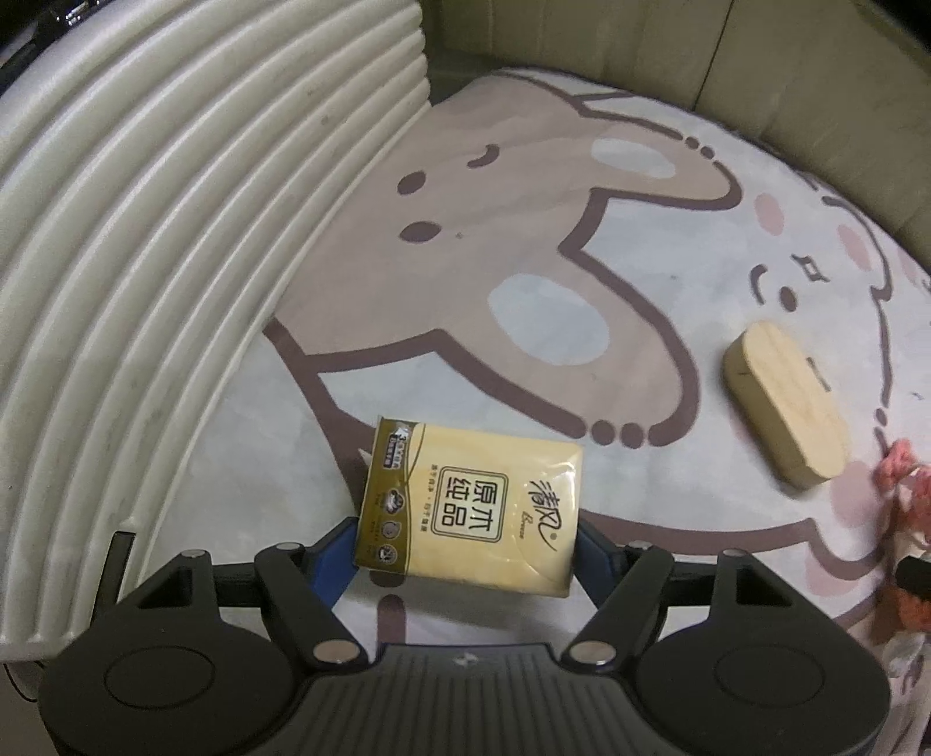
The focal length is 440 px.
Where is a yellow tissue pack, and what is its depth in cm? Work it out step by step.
Position in the image: (476, 507)
Edges: (365, 493), (576, 521)
Apparent size = √((576 − 365)² + (521 − 493)²) = 213 px
Real size ≈ 6.9 cm
Distance = focal length × real size / apparent size = 440 × 6.9 / 213 = 14.3 cm
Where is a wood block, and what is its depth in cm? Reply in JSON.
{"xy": [800, 426], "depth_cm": 16.7}
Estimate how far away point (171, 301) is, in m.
0.164
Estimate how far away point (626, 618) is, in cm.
7.0
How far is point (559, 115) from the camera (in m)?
0.270
